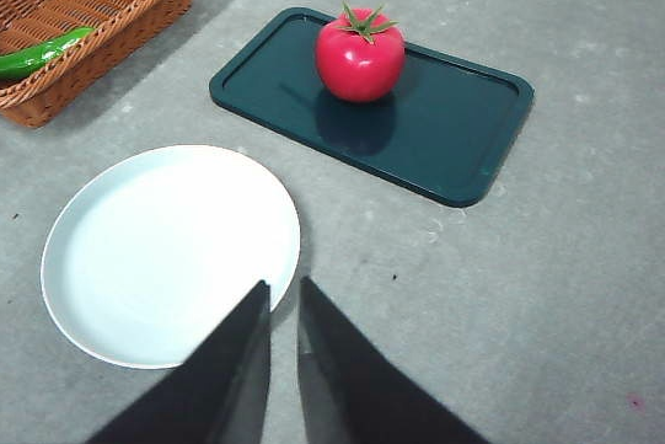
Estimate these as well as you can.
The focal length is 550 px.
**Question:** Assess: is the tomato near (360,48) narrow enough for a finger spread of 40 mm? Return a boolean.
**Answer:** False

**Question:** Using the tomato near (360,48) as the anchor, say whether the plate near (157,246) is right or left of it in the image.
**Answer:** Left.

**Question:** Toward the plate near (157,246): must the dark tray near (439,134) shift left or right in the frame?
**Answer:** Left.

